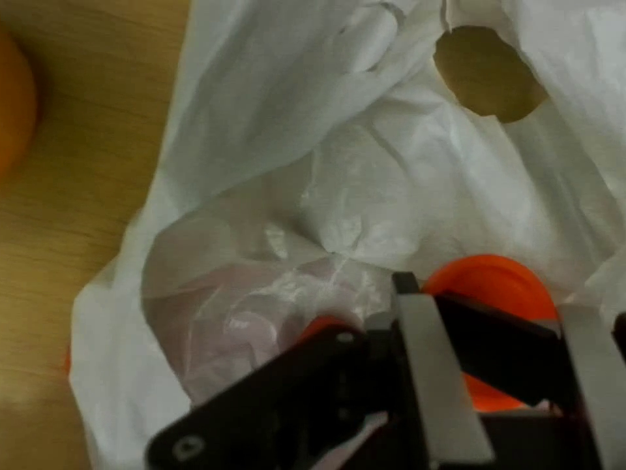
d(the orange-red disc located at (497, 277), the spot at pixel (75, 44)) (cm) = 18.7
range to the spot at pixel (113, 369) (cm) = 18.0
farther from viewpoint the spot at pixel (73, 163) vs the orange-red disc located at (497, 277) = spot at pixel (73, 163)
proximity winner the spot at pixel (413, 151) vs the spot at pixel (8, 247) = spot at pixel (413, 151)
lens-to-spot at pixel (75, 44) distance (cm) = 20.0
